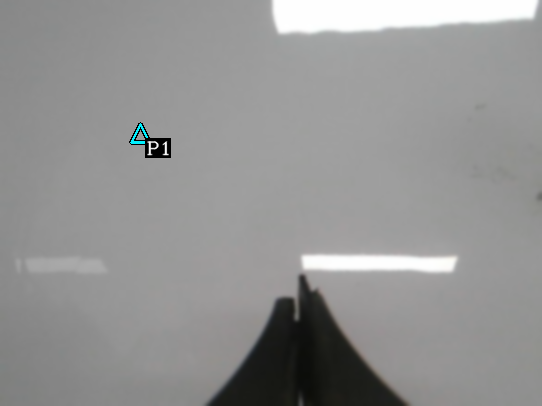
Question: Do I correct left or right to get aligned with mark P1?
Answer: Left

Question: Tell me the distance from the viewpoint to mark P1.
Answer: 41.9 centimeters

